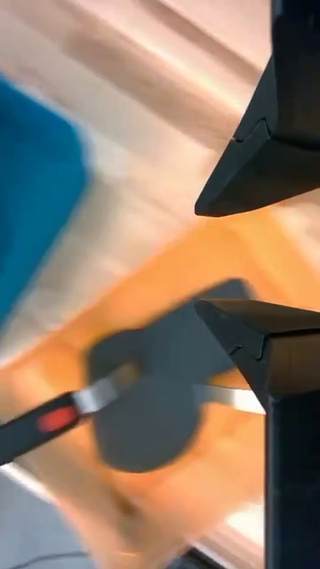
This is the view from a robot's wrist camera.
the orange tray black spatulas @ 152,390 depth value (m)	0.296
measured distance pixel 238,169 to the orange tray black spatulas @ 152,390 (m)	0.266
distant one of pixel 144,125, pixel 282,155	pixel 144,125
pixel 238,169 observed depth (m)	0.071
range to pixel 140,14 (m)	0.288
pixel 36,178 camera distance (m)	0.287
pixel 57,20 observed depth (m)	0.286
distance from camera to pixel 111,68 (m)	0.290
